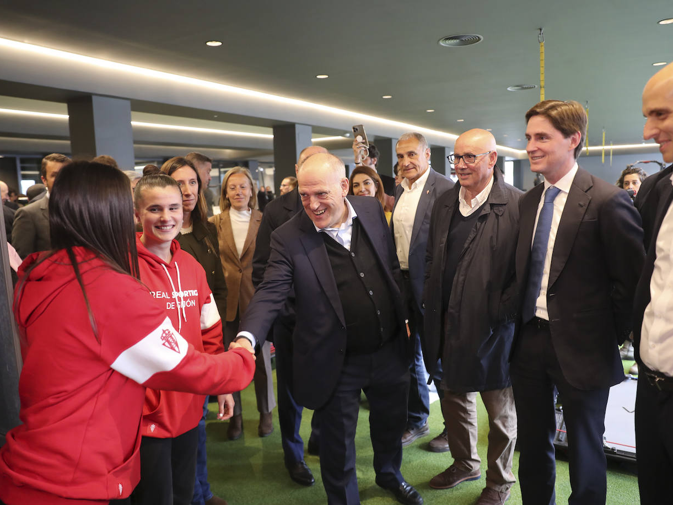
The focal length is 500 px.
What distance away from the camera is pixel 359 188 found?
376 centimetres

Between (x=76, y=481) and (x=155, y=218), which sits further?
(x=155, y=218)

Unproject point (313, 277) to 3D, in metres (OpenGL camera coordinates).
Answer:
(-0.10, -0.11, -2.19)

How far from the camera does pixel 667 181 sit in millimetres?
1659

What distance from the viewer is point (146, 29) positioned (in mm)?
4957

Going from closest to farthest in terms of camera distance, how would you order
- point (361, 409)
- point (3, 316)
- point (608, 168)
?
point (3, 316) < point (361, 409) < point (608, 168)

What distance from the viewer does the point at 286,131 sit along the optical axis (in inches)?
393

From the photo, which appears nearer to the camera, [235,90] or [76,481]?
[76,481]

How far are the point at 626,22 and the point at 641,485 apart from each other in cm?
518

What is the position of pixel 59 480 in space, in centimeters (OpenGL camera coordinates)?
(-67, -55, -120)

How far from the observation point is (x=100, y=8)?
4304 mm

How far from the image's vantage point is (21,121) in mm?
10148

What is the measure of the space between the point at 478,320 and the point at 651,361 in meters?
0.89

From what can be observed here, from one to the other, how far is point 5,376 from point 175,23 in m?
4.17

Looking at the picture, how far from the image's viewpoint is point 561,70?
24.0 feet

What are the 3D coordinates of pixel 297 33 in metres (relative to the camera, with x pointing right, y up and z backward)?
(-0.40, 2.29, -5.19)

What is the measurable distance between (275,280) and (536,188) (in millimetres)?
1197

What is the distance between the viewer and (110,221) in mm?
1305

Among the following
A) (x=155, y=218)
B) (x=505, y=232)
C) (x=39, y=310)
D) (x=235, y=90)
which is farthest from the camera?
(x=235, y=90)

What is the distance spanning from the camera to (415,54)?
20.3 feet

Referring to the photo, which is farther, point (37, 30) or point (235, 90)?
point (235, 90)

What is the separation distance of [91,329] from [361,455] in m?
2.36

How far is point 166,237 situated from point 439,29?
4341 mm
